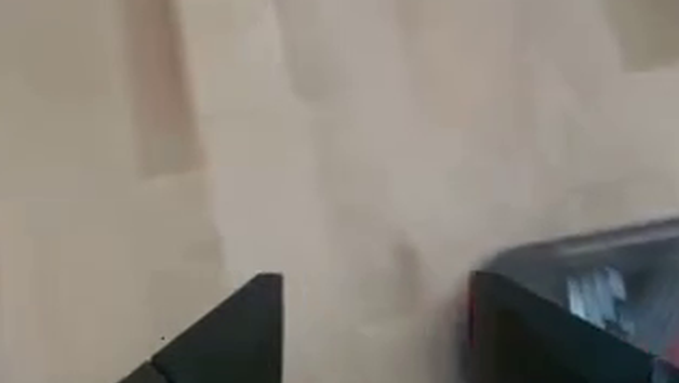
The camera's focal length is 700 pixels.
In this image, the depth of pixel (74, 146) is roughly twelve inches.
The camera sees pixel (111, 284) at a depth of eleven inches.
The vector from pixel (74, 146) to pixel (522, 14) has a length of eight inches.
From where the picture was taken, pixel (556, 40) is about twelve inches away.
